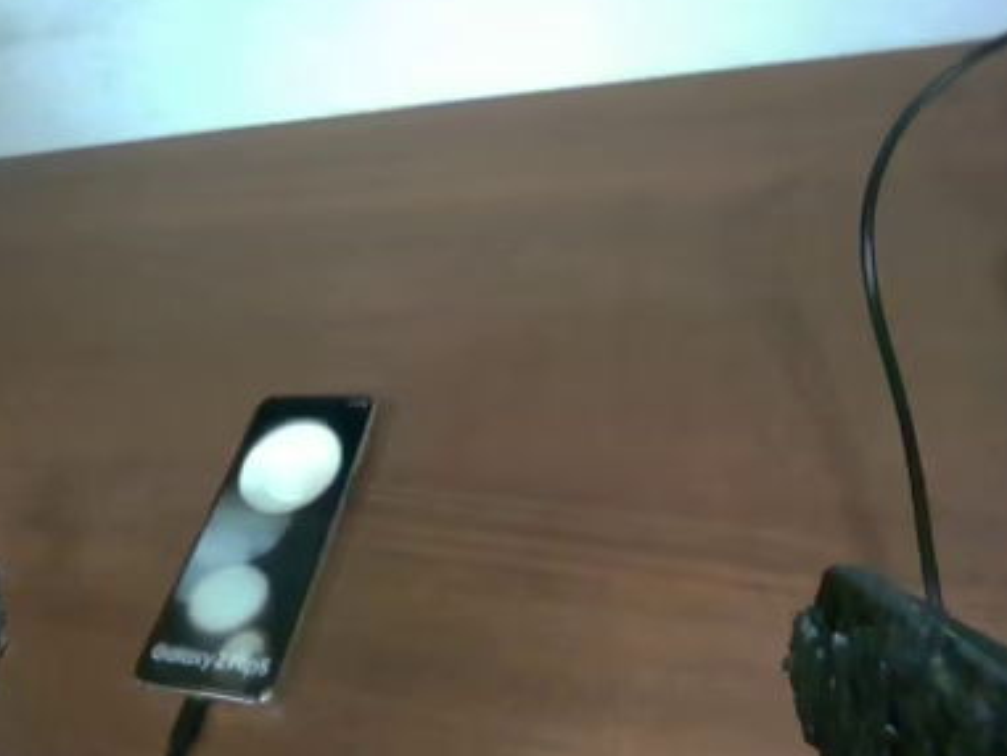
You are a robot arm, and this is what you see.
Question: So how long's the phone at (228,622), in cm? No need to be exact. Don't use digits.
Answer: Sixteen centimetres.

